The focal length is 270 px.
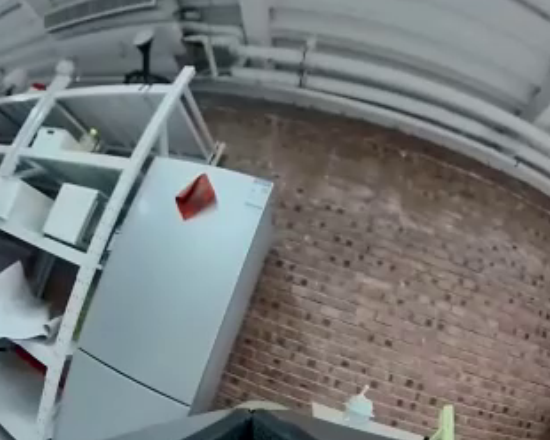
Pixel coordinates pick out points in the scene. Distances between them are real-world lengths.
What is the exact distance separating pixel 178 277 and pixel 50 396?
73.0cm

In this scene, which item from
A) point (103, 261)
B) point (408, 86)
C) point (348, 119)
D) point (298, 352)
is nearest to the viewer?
point (103, 261)

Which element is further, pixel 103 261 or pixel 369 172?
pixel 369 172

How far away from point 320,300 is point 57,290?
1.77 meters

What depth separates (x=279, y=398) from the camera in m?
1.23

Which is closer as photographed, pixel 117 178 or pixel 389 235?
pixel 117 178

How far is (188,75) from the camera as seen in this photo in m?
1.21

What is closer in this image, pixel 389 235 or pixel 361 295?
pixel 361 295

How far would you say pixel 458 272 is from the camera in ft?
4.80

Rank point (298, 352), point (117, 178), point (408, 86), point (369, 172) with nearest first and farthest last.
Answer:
point (117, 178), point (298, 352), point (408, 86), point (369, 172)

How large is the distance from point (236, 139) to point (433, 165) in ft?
4.45

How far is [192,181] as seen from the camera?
3.290 ft

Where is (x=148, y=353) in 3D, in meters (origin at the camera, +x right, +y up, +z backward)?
(-0.438, -0.452, -0.780)

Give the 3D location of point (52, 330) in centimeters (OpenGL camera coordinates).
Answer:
(-93.4, -42.6, -83.4)

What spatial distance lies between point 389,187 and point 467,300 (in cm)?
84.2

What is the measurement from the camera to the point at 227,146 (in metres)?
1.86

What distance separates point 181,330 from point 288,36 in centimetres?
206.5

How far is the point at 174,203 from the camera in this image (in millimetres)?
992

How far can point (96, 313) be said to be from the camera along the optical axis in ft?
2.75

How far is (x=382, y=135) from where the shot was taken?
73.31 inches

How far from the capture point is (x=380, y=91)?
1.63 m

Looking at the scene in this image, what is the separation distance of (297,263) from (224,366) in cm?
69.9

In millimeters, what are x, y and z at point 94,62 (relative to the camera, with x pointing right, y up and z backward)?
(-1510, 1461, -1983)
